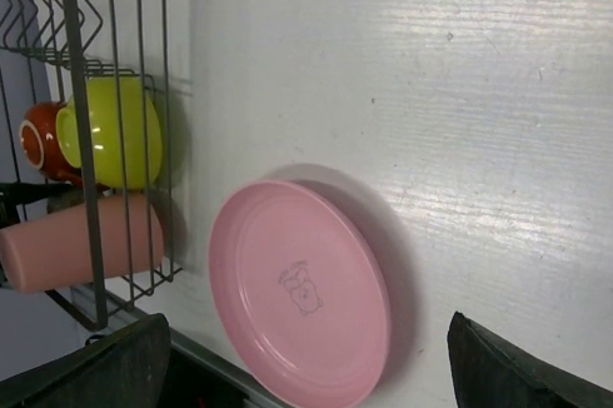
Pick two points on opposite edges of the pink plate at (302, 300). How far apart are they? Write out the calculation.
Real size ~ 19.7 cm
Edges: (246, 186), (355, 405)
Size in the image = sqrt((355 - 246)**2 + (405 - 186)**2) = 245 px
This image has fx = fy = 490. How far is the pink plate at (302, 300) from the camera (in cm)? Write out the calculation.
Depth = focal length * real size / size in the image = 490 * 19.7 / 245 = 39.4 cm
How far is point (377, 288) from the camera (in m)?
0.37
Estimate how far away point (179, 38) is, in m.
0.43
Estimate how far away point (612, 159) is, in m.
0.25
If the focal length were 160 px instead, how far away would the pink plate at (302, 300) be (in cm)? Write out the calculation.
Depth = focal length * real size / size in the image = 160 * 19.7 / 245 = 12.9 cm
